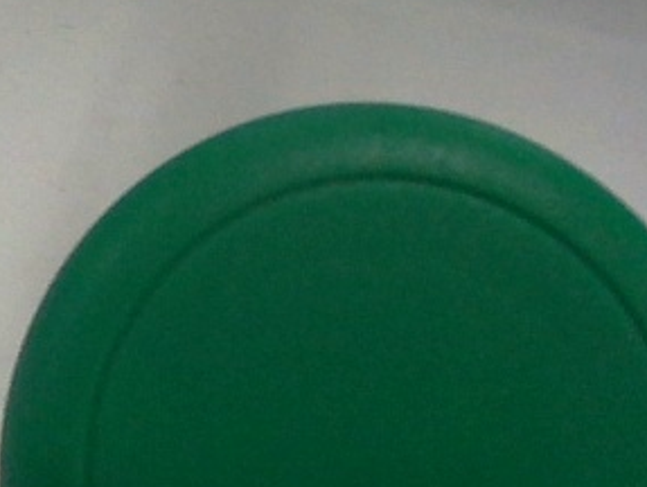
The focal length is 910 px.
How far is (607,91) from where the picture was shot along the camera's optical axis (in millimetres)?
378

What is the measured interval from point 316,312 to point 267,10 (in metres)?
0.314

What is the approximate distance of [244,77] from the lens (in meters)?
0.344

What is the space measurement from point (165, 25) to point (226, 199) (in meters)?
0.298

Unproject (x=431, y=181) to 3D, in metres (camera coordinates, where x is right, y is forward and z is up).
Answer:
(0.008, 0.071, 0.005)

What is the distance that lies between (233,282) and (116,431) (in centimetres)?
1.4

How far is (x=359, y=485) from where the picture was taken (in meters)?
0.067

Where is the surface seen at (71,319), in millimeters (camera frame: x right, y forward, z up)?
(-20, 68, -6)

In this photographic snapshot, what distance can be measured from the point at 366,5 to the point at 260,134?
0.320 metres

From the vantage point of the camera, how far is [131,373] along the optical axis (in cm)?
6.7

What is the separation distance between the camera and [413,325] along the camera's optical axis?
0.070 meters

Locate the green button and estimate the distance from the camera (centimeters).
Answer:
(382, 449), 6.8 centimeters

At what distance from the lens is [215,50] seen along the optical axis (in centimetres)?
34.9

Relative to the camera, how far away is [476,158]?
0.072 m

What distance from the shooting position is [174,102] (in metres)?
0.330
